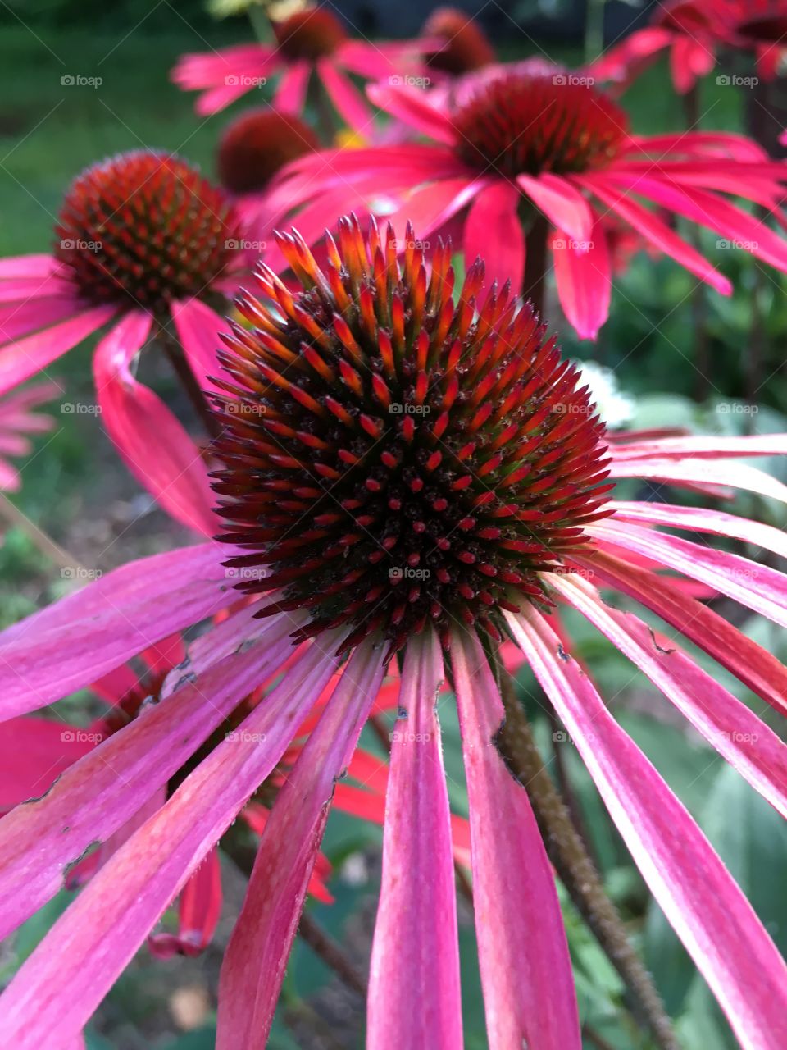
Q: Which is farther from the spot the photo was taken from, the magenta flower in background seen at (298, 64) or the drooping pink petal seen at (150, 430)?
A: The magenta flower in background
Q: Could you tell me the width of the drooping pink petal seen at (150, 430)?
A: Approximately 12 millimetres
